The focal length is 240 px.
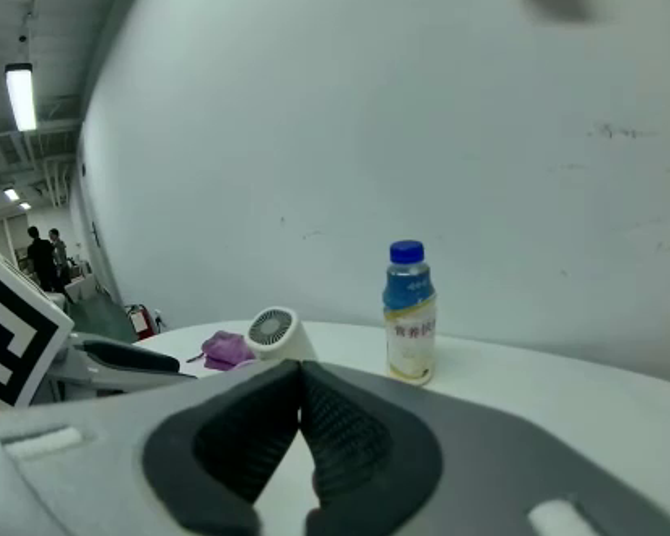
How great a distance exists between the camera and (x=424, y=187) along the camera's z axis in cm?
36.1

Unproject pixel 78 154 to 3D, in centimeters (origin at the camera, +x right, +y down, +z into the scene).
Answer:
(-323.1, -137.7, 190.1)

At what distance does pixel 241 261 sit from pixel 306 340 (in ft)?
1.412

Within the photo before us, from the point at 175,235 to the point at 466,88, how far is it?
100.5 centimetres

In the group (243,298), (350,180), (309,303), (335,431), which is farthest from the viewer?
(243,298)

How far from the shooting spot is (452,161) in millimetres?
328

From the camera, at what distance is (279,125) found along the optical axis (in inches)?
17.50

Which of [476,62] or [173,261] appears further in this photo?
[173,261]

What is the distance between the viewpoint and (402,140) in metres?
0.351

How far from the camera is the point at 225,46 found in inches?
16.70

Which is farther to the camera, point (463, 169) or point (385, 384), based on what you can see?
point (463, 169)

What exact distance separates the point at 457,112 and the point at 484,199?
0.430 ft

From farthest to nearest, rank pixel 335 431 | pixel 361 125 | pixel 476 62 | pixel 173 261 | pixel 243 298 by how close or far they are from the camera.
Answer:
pixel 173 261 > pixel 243 298 > pixel 361 125 > pixel 476 62 > pixel 335 431

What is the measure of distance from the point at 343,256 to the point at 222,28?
653mm

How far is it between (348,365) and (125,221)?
1618mm

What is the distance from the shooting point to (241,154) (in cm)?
52.1

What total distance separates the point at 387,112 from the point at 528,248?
295mm

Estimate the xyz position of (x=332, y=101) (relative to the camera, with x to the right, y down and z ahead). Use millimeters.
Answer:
(3, -292, 374)

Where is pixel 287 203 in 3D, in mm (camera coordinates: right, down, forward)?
(-101, -139, 505)

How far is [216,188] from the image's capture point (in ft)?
2.007

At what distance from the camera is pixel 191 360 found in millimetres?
420

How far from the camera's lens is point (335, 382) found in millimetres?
93

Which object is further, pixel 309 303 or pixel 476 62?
pixel 309 303
